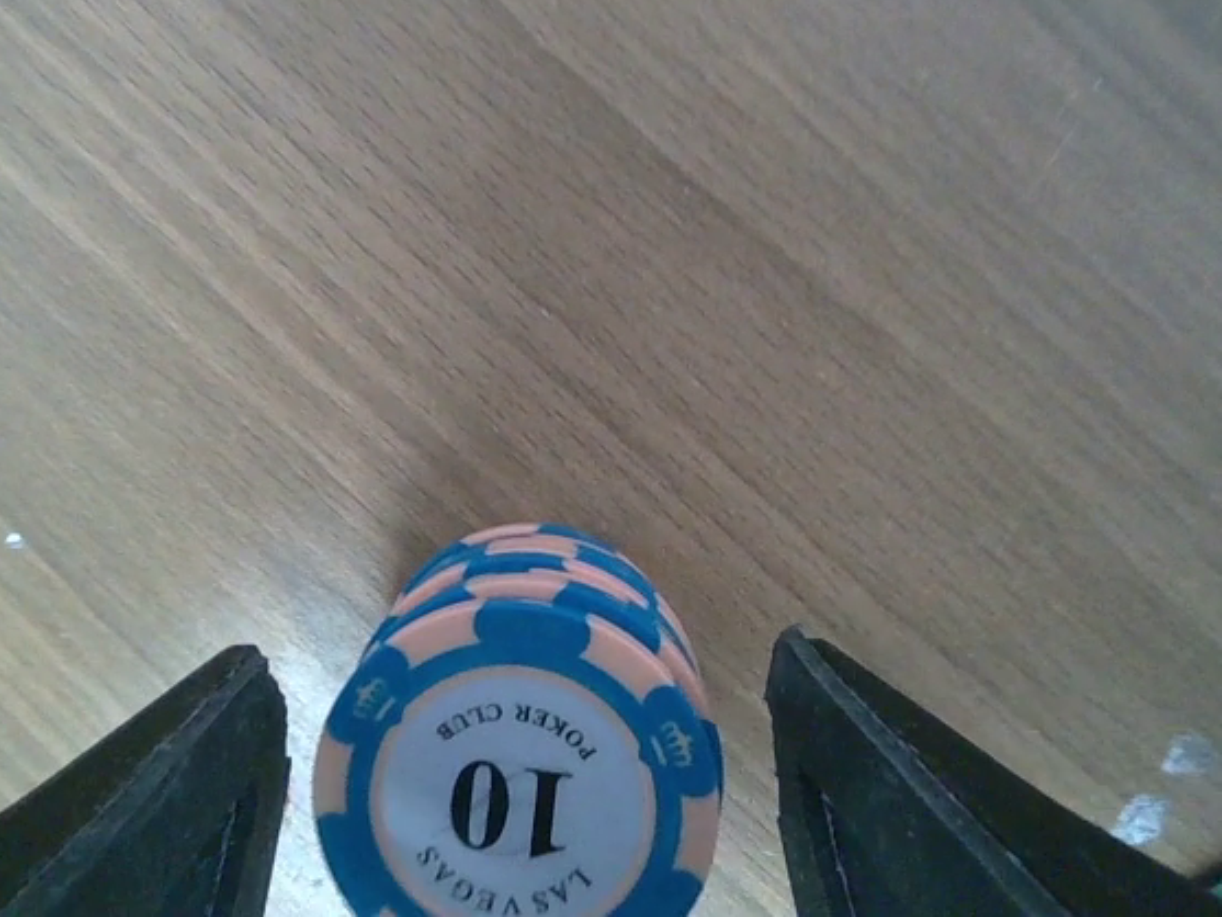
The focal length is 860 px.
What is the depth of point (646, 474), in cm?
11.4
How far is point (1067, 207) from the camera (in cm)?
10.7
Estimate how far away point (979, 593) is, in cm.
11.0
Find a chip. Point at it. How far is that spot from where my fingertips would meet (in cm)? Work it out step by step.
Where the fingertips would meet: at (527, 689), depth ≈ 9.6 cm
Chip: at (516, 762), depth ≈ 8.2 cm
Ahead = object depth - fingertip depth = 8.2 - 9.6 = -1.4 cm
Right of the fingertips ≈ -0.1 cm
Down from the fingertips ≈ 0.2 cm
Distance = √(ahead² + right² + down²) = √((-1.4)² + (-0.1)² + 0.2²) = 1.4 cm
